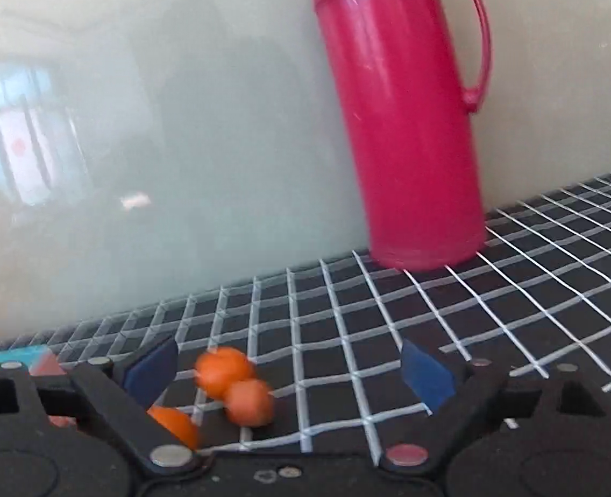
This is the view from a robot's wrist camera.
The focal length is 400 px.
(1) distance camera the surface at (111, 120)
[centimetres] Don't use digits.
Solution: Forty-three centimetres
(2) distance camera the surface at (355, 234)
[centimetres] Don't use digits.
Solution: Forty-nine centimetres
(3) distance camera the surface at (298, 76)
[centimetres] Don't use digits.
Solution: Forty-three centimetres
